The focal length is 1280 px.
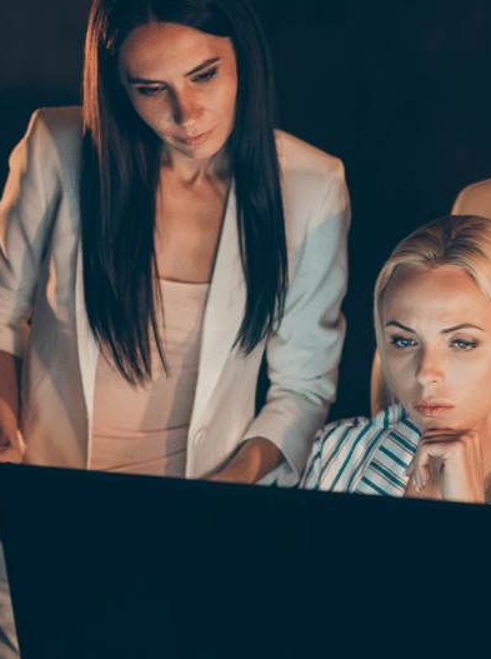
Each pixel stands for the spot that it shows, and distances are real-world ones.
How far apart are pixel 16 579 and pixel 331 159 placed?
1224mm

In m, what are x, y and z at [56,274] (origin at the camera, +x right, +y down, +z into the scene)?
(-0.45, -0.13, 3.08)

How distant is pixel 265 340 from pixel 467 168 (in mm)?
614

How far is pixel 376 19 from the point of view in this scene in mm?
2909

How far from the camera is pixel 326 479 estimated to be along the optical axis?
294 centimetres

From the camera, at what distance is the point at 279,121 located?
2.95 m

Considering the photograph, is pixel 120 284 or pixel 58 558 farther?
pixel 120 284

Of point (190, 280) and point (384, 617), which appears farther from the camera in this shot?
point (190, 280)

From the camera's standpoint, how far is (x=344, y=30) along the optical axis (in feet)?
9.58

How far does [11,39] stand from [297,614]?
63.8 inches

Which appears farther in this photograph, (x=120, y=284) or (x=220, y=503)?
(x=120, y=284)

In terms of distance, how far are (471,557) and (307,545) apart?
27cm

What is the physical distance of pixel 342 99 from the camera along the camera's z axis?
2930 millimetres

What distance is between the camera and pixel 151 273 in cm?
302

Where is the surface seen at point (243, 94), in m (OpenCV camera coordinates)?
(-0.01, -0.54, 2.94)

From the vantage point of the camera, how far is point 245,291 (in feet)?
9.84

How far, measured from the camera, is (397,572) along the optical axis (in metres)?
2.04

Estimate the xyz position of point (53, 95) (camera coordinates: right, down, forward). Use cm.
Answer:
(-45, -55, 305)

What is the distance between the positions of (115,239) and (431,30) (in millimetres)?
872

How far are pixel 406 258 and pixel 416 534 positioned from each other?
96 centimetres

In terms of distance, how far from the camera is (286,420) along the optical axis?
118 inches
